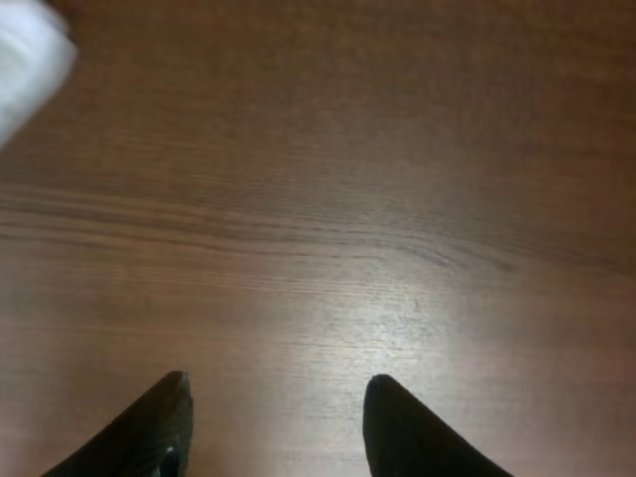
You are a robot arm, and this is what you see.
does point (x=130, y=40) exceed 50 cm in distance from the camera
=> no
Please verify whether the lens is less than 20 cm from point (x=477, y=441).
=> no
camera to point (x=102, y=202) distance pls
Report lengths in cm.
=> 25.8 cm
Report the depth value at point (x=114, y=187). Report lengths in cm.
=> 25.6 cm
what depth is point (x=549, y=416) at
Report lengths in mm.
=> 397 mm
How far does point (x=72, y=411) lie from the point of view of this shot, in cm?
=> 31.4 cm
